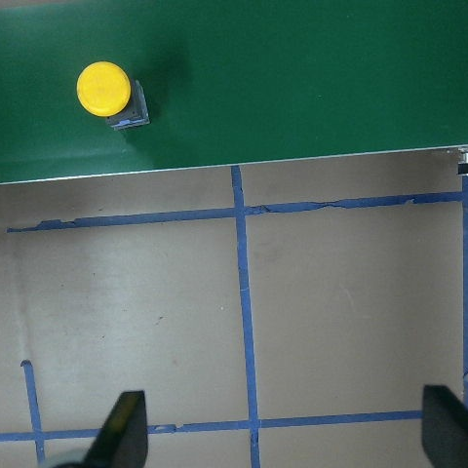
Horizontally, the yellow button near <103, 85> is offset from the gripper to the left.
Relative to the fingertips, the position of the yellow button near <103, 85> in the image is higher.
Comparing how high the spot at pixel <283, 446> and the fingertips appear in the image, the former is lower.
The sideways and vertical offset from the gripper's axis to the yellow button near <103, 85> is 123 millimeters to the left and 150 millimeters up.
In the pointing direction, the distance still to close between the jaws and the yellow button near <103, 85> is 206 millimeters.
